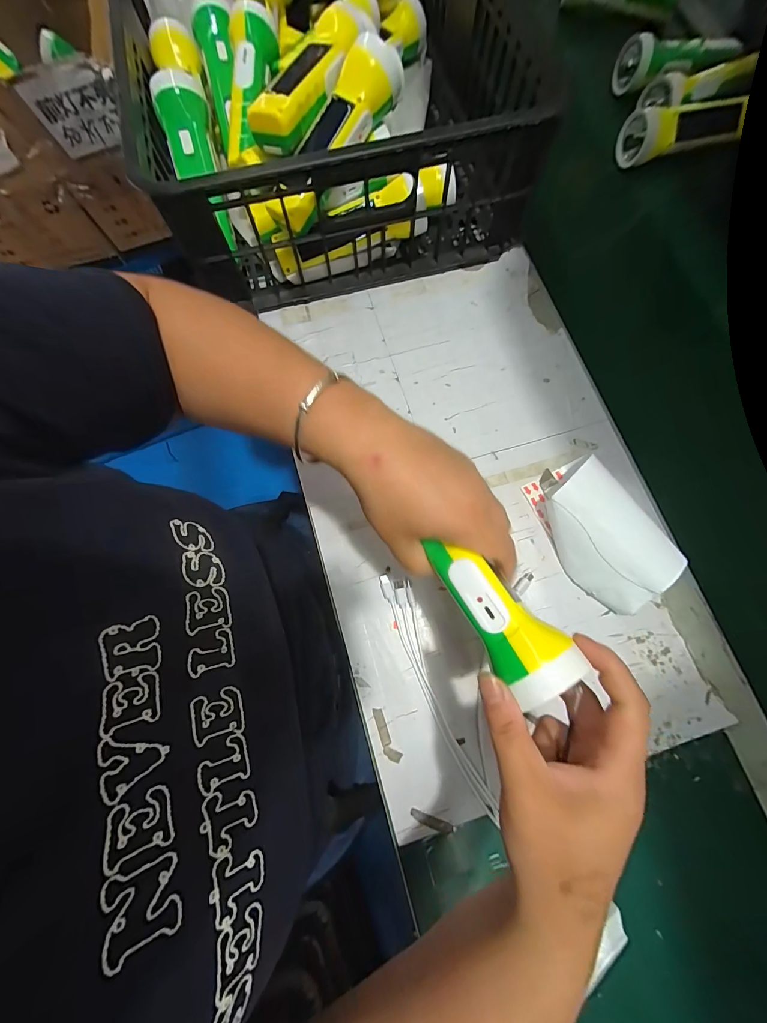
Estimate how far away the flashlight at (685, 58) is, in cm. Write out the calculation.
Opposite edges: (611, 88), (741, 43)
Real size ≈ 17.7 cm
Size in pixels = √((741 - 611)² + (88 - 43)²) = 138 px
Focal length ≈ 360 px
Depth = focal length · real size / size in pixels = 360 · 17.7 / 138 = 46.2 cm
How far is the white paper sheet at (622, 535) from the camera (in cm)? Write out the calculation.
Opposite edges: (543, 478), (653, 600)
Real size ≈ 15.2 cm
Size in pixels = √((653 - 543)² + (600 - 478)²) = 164 px
Depth = focal length · real size / size in pixels = 360 · 15.2 / 164 = 33.4 cm
